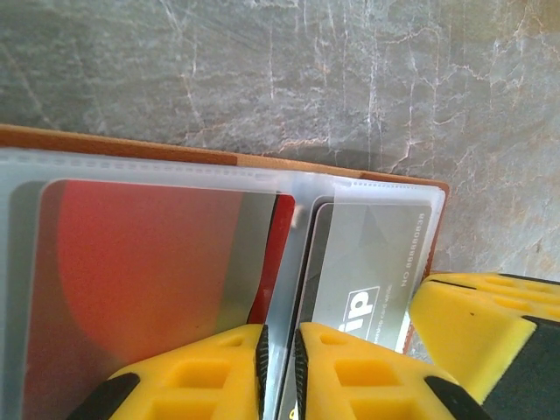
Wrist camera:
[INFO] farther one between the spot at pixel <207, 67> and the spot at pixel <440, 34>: spot at pixel <440, 34>
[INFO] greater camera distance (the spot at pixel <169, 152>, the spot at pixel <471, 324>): spot at pixel <471, 324>
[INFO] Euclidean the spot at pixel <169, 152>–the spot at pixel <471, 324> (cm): 10.2
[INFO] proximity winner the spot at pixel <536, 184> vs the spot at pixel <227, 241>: spot at pixel <227, 241>
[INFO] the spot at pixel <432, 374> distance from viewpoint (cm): 6.3
